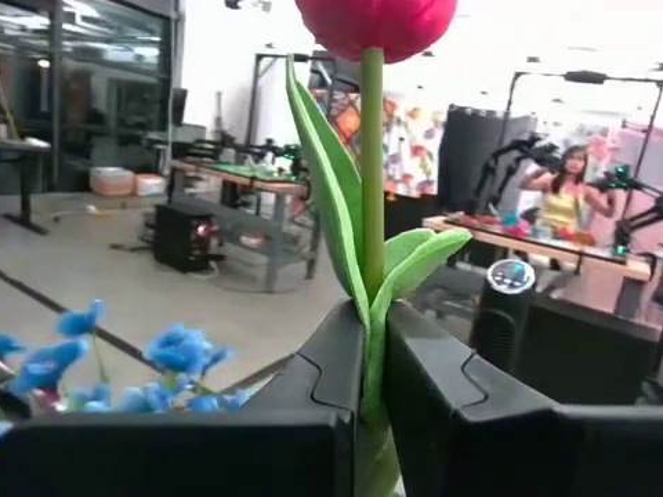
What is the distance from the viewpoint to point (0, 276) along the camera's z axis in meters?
2.993

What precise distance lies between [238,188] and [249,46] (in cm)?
215.9

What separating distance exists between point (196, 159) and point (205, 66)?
1.700 meters

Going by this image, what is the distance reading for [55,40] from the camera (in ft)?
15.150

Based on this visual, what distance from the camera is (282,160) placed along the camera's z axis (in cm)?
375.0

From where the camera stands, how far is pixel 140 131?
17.242 ft

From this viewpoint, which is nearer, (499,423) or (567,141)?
(499,423)

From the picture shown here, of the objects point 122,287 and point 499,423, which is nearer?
point 499,423

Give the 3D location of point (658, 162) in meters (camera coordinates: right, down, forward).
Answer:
(2.110, -0.558, 2.839)

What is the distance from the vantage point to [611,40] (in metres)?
3.916

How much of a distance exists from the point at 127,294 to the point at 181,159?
4.601 ft

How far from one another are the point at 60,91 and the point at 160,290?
2.996 m

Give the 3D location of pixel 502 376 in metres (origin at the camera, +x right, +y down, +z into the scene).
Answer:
(0.026, 0.019, 0.067)

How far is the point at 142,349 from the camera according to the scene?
240.1 cm

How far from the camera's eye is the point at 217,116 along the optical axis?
5.022 meters

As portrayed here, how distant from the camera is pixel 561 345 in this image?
2.275 meters

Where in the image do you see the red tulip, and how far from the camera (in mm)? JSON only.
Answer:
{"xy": [375, 21], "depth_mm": 100}

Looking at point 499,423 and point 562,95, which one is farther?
point 562,95
